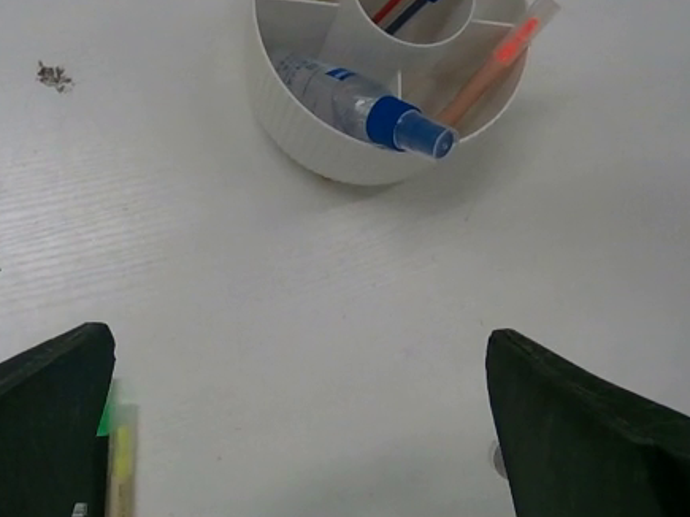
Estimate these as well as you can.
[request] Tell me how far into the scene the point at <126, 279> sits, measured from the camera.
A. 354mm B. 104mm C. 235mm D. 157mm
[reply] A. 354mm
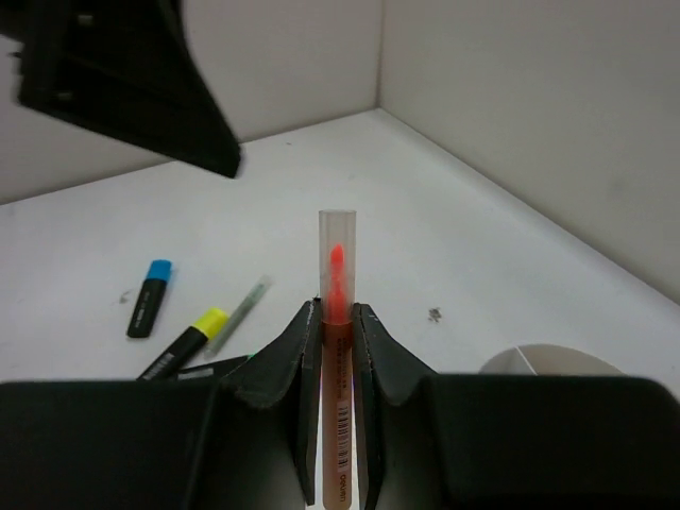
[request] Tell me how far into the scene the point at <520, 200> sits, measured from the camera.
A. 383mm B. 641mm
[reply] B. 641mm
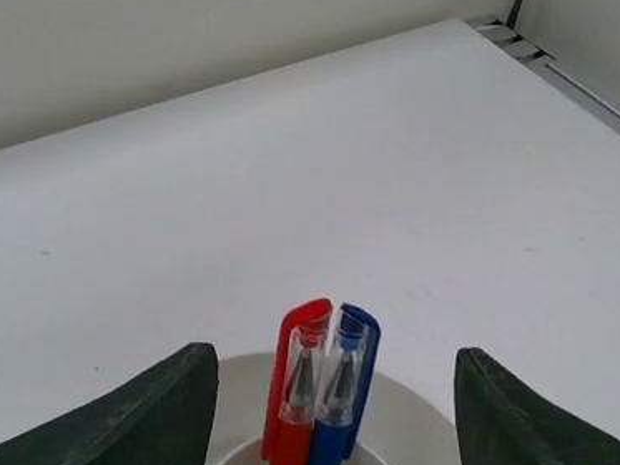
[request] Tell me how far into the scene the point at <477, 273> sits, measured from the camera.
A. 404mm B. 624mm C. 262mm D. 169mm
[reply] A. 404mm
